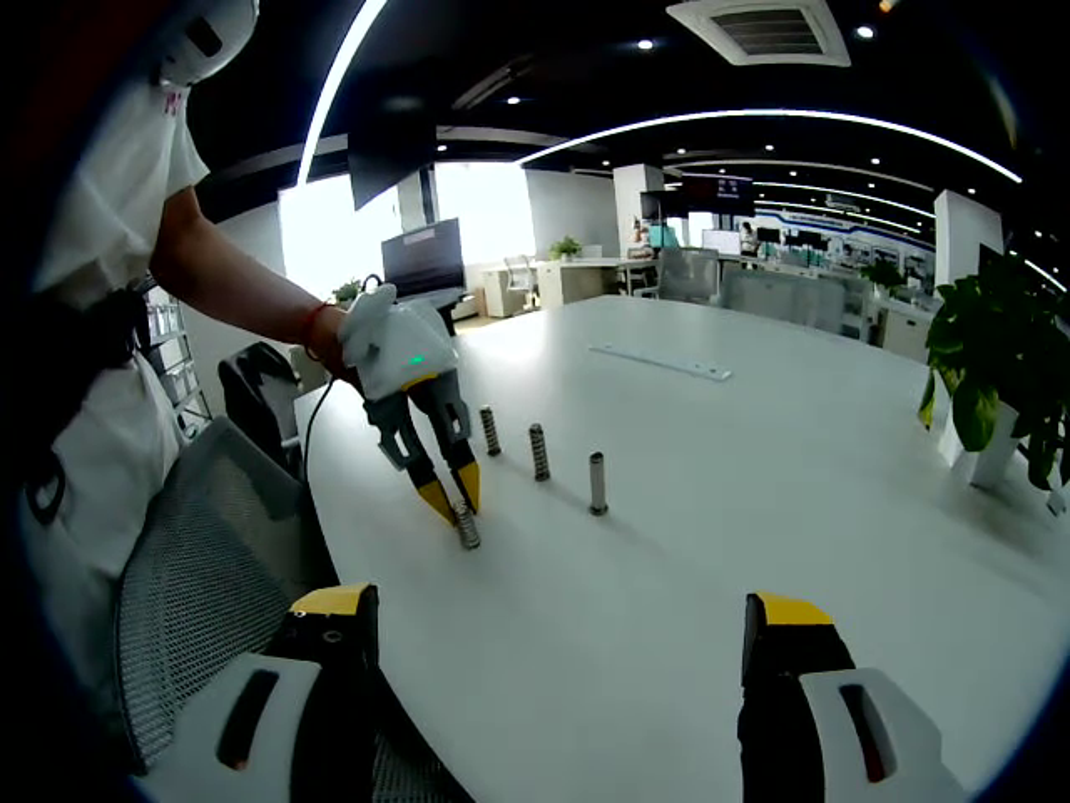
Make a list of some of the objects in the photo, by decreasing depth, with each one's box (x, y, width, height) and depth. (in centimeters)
- gray mesh chair: [503, 256, 35, 55], 435.6 cm
- green potted plant: [550, 236, 32, 25], 427.5 cm
- white desk: [535, 258, 122, 51], 381.6 cm
- green potted plant: [333, 279, 28, 30], 269.0 cm
- gray mesh chair: [657, 248, 62, 56], 234.0 cm
- black computer monitor: [381, 219, 84, 79], 98.4 cm
- gray mesh chair: [719, 269, 127, 66], 82.1 cm
- metal cylinder: [480, 407, 22, 50], 38.0 cm
- metal cylinder: [528, 423, 22, 59], 32.7 cm
- metal cylinder: [588, 452, 21, 63], 30.0 cm
- metal cylinder: [453, 502, 29, 48], 28.1 cm

